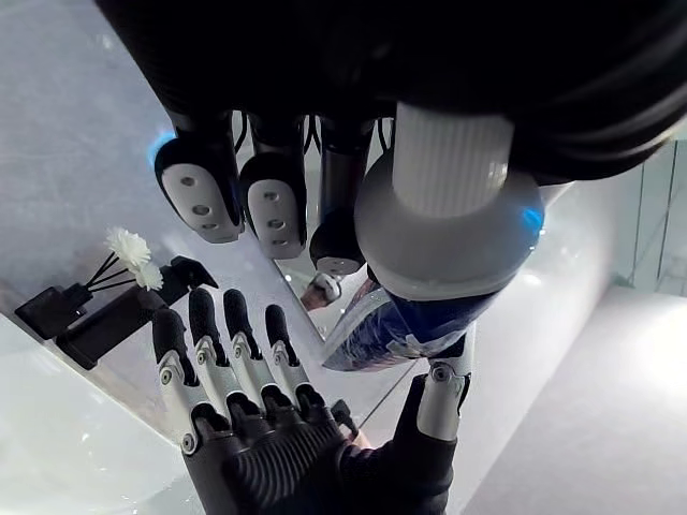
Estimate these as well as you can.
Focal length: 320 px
estimated 3D distance, the surface at <561, 181> to the tube located at <393, 321> - 2 inches
estimated 3D distance, the surface at <601, 82> to the surface at <450, 322> - 2 inches
estimated 3D distance, the surface at <424, 293> to the surface at <572, 498> - 60 inches
